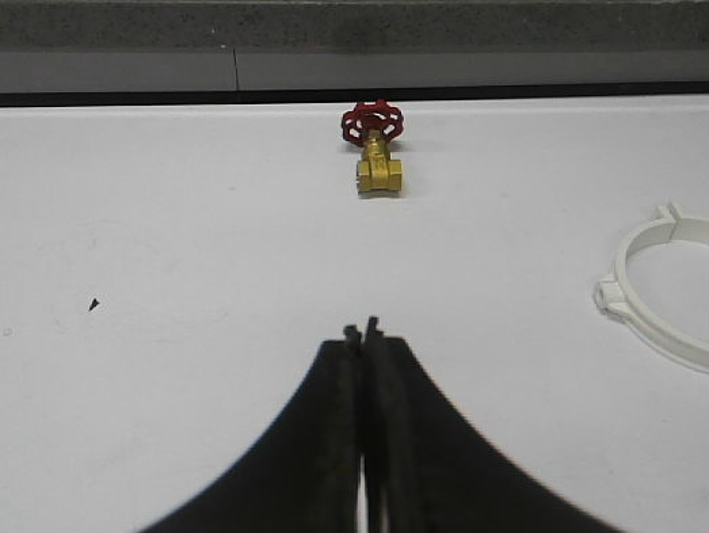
closer one (the spot at pixel 248,471, the spot at pixel 171,221) ... spot at pixel 248,471
depth reading for the spot at pixel 231,376 (metres) ... 0.400
true distance the spot at pixel 259,164 to the spot at pixel 467,274 (metres) ... 0.195
the spot at pixel 57,380 depth estimate (metres) ... 0.395
true distance the spot at pixel 231,376 to the spot at pixel 171,221 (metres) ... 0.147
the spot at pixel 467,274 observed depth (metres) ... 0.463
viewer distance to the spot at pixel 228,12 (metres) ... 0.536
depth to the spot at pixel 259,164 (metres) ... 0.540
